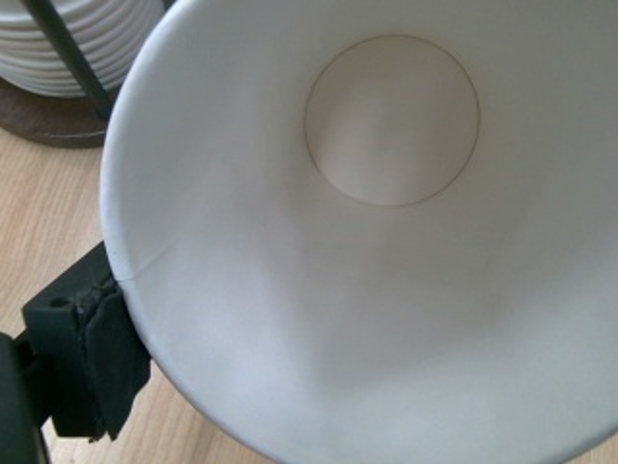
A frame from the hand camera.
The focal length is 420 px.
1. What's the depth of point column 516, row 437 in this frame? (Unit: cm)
6.7
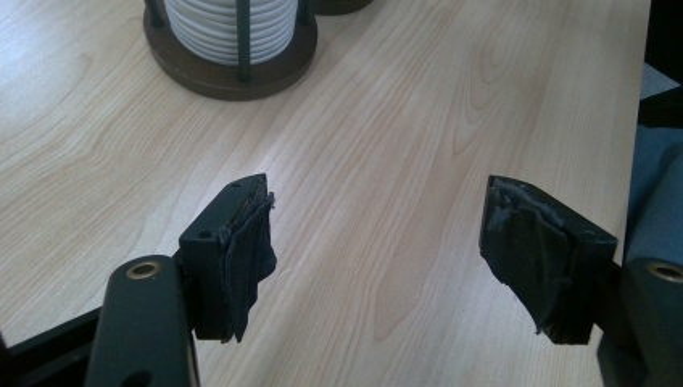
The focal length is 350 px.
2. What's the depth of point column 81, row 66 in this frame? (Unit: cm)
20.1
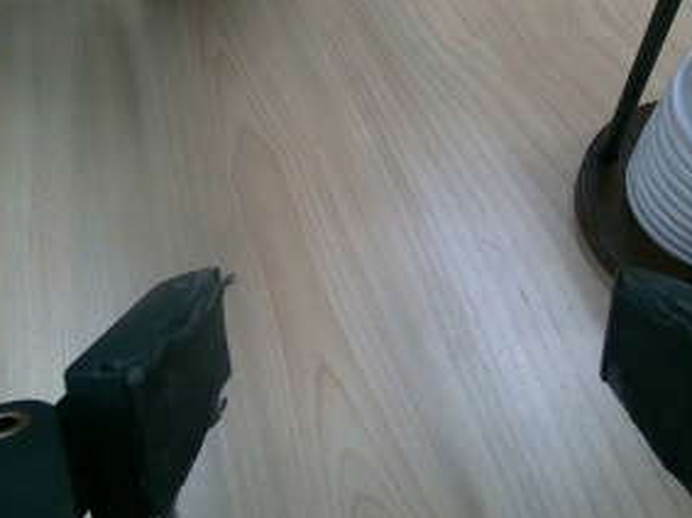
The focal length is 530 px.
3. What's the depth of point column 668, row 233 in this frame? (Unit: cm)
18.1
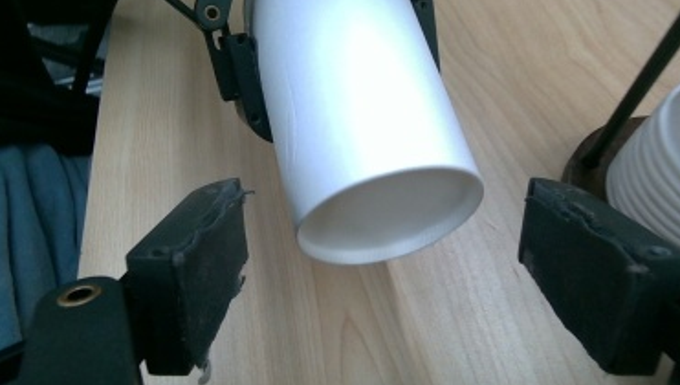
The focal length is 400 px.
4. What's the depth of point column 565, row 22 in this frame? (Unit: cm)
26.3
